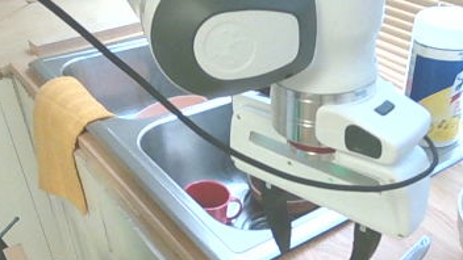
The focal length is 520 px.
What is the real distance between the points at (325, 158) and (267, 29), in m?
0.150
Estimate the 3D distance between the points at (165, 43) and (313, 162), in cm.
18.1
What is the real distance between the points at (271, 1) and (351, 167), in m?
0.164
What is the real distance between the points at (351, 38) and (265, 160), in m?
0.166
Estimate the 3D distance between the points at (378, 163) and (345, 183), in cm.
5.1
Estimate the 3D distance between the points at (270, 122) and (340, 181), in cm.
8.4
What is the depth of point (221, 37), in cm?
32.7
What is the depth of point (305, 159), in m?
0.467
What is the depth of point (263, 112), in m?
0.473
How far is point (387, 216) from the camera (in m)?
0.431
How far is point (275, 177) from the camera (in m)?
0.502
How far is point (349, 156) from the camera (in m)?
0.414
